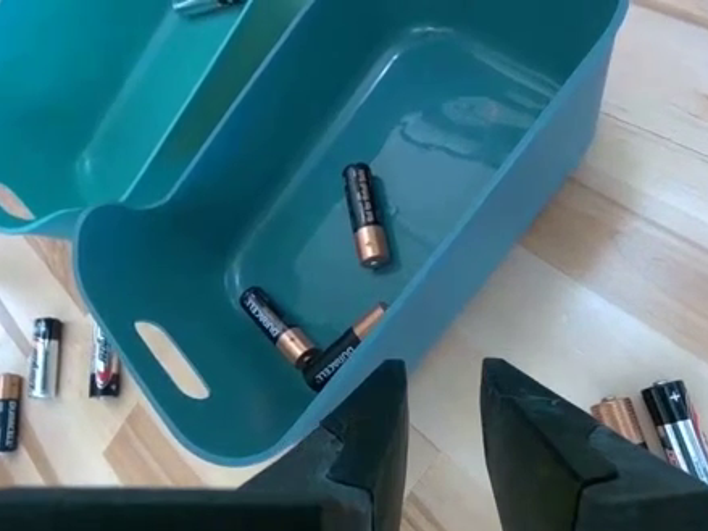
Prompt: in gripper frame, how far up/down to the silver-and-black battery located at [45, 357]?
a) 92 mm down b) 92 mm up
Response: a) 92 mm down

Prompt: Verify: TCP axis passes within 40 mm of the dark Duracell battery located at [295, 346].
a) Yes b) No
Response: b) No

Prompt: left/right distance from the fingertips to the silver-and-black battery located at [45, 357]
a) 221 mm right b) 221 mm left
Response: b) 221 mm left

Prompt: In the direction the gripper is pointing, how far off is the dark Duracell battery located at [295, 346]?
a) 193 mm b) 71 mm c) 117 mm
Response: c) 117 mm

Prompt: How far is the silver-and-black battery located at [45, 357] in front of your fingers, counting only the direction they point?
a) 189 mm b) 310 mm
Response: a) 189 mm

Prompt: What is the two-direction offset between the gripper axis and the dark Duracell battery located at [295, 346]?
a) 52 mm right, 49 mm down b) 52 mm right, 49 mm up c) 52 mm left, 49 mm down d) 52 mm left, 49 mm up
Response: c) 52 mm left, 49 mm down

